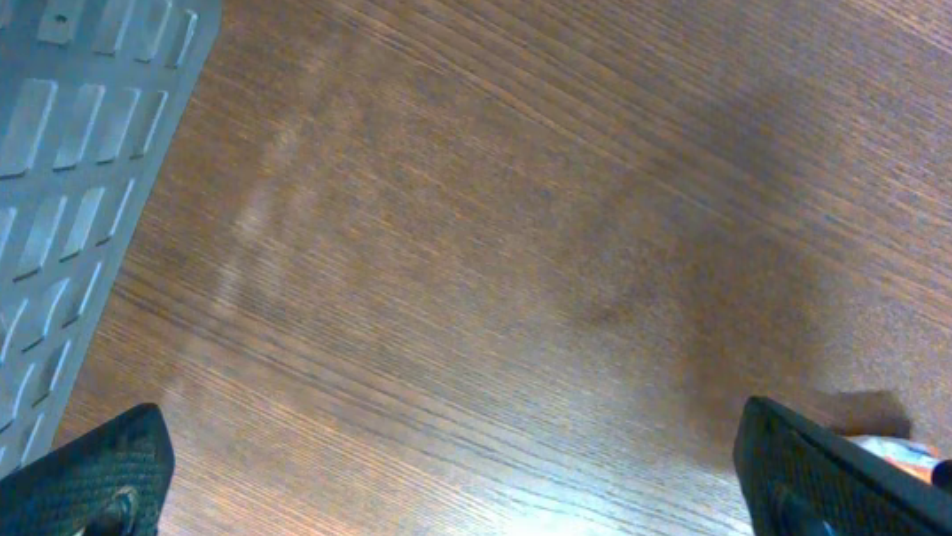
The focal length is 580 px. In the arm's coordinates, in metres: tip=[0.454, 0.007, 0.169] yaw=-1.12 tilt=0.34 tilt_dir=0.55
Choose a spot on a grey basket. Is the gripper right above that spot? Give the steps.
Grey basket: pixel (55, 2)
Where the gripper would land: (468, 256)
Error right in the image: about -0.099 m
Error up in the image: about 0.081 m
Image right, in the arm's axes = (cos(yaw), sin(yaw)) = (cos(-1.12), sin(-1.12)) = (0.436, -0.900)
Image up, in the arm's axes = (-sin(yaw), cos(yaw)) = (0.900, 0.436)
Move = error right * image right + error up * image up = -0.099 * (0.436, -0.900) + 0.081 * (0.900, 0.436) = (0.030, 0.124) m
Goal = tip + move = (0.454, 0.007) + (0.030, 0.124) = (0.484, 0.131) m
Distance to move = sqrt(0.030^2 + 0.124^2) = 0.128 m
Lined up (within 0.02 m)? 0.128 >= 0.02, so no
